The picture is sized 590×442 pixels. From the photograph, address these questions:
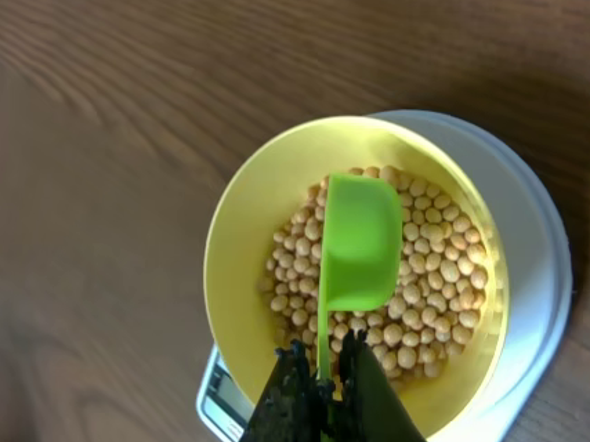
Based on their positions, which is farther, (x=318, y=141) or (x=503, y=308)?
(x=318, y=141)

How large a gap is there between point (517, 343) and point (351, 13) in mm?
193

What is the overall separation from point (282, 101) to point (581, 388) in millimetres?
215

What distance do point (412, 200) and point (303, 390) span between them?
125mm

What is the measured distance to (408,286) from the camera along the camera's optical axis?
0.177 meters

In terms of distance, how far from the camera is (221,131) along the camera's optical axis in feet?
0.987

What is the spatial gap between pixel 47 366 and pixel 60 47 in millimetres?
283

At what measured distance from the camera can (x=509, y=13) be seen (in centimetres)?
20.8

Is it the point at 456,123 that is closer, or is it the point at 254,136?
the point at 456,123

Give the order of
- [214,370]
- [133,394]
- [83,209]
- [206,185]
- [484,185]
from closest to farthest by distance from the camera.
[484,185] → [214,370] → [206,185] → [133,394] → [83,209]

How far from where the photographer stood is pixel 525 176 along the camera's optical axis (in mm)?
174

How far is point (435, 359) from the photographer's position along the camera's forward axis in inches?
6.85

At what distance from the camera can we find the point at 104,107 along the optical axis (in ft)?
1.211

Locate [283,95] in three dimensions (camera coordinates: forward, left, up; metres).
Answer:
(0.275, 0.006, 0.076)

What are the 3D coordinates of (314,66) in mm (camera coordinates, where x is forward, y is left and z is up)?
(264, -12, 91)

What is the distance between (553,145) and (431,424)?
134mm

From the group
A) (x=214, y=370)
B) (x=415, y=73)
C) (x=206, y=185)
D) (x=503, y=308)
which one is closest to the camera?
(x=503, y=308)

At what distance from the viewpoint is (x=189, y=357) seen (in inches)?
12.19

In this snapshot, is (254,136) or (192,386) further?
(192,386)

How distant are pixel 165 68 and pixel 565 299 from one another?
29.4cm

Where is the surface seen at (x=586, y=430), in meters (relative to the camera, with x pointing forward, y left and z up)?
(0.184, -0.125, -0.090)

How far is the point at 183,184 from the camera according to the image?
0.318 meters

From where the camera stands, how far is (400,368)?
0.589 feet
